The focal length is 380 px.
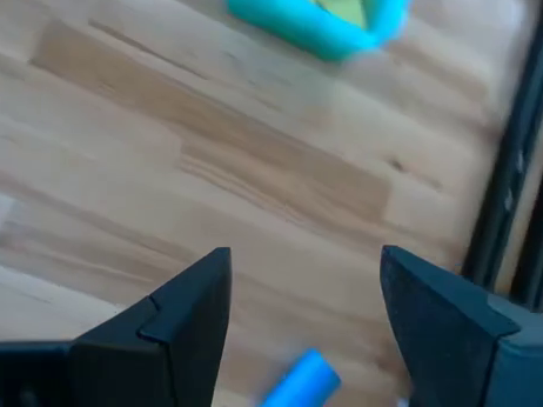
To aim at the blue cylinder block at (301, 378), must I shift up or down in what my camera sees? Shift down.
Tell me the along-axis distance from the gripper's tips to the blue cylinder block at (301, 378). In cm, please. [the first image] 11.3 cm ahead.
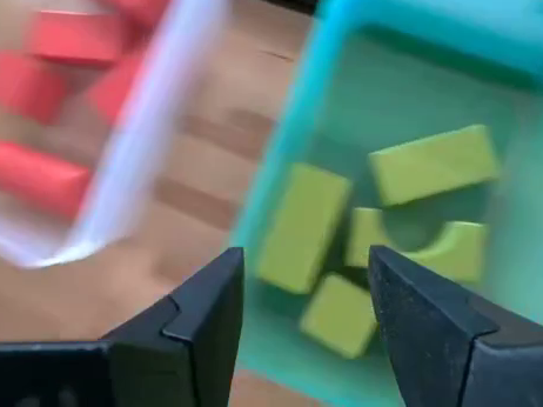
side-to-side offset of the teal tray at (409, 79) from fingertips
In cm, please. Maybe 7.0 cm right.
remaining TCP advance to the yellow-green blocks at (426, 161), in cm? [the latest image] I'd say 9.2 cm.
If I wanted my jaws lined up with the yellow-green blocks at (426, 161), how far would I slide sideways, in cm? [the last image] Just about 6.7 cm right.
